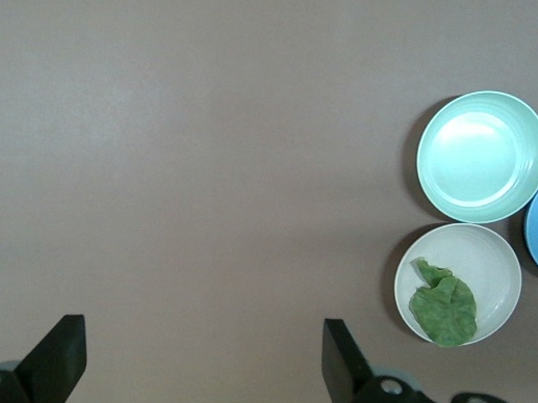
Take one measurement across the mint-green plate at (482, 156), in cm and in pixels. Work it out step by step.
Physical size ≈ 19.7 cm
Edges: (483, 91), (483, 222)
Apparent size = 222 − 91 = 131 px
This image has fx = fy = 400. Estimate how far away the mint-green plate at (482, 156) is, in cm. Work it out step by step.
Distance from the camera = focal length × physical size ÷ apparent size = 400 × 19.7 ÷ 131 = 60.2 cm
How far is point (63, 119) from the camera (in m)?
0.61
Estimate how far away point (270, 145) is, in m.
0.62
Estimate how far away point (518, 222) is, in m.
0.63
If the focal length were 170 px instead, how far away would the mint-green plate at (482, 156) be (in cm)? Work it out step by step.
Distance from the camera = focal length × physical size ÷ apparent size = 170 × 19.7 ÷ 131 = 25.6 cm
